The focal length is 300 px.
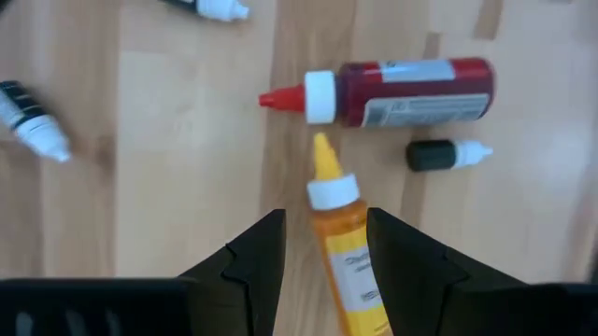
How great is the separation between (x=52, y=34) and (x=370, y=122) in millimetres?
183

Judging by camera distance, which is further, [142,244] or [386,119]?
[142,244]

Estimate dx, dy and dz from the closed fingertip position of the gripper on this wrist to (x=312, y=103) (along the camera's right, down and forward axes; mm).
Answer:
(-4, -54, 46)

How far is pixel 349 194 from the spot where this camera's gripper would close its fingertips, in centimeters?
5.4

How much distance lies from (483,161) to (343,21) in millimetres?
124

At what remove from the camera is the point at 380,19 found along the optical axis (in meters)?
0.176

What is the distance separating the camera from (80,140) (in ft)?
0.582

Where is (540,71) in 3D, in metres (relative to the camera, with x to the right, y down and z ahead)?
(0.149, -0.062, 0.186)

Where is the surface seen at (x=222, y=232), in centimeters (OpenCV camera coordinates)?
(-4.9, 3.9, 19.1)

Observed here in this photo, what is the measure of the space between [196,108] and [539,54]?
212mm

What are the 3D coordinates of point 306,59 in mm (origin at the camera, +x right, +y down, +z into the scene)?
(4, -66, 178)

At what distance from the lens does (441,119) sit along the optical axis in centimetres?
16.1

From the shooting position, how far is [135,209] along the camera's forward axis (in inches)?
7.31

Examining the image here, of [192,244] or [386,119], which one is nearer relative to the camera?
[386,119]

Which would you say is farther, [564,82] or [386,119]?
[564,82]

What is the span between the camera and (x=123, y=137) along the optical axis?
179 millimetres

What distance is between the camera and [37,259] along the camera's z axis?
0.613ft

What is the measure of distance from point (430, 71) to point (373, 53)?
0.040 m

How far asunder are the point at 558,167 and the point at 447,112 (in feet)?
0.345

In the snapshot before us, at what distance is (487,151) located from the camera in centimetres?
17.9

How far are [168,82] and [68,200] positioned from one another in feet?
0.312

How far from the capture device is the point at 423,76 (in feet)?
0.494

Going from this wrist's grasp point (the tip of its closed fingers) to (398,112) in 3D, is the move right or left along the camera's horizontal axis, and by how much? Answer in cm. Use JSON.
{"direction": "right", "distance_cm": 4.0}

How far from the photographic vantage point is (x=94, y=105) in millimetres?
175

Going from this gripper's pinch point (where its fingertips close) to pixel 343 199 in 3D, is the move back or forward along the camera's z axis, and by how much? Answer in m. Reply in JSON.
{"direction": "forward", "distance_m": 0.050}
